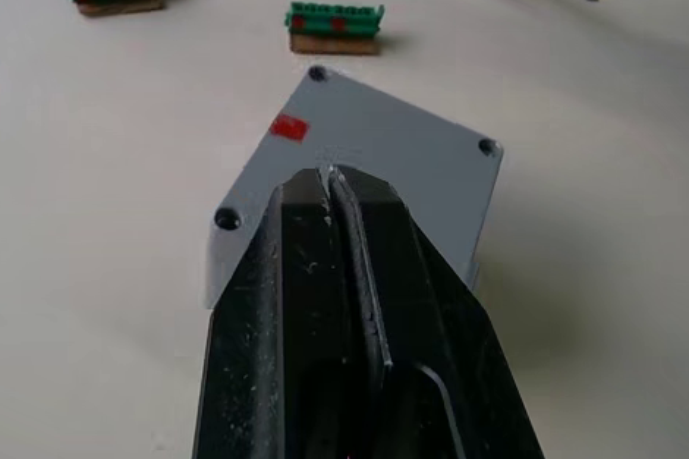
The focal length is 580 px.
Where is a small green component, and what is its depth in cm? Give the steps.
Pixel: (308, 19)
Endpoints: (286, 18), (378, 23)
Apparent size = sqrt((378 - 286)**2 + (23 - 18)**2) = 92 px
Actual size ~ 4.6 cm
Distance = focal length * actual size / apparent size = 580 * 4.6 / 92 = 29.0 cm
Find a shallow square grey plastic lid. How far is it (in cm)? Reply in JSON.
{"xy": [439, 163], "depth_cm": 18.4}
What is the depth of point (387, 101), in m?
0.20
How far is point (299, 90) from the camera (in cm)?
19.7
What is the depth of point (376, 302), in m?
0.06
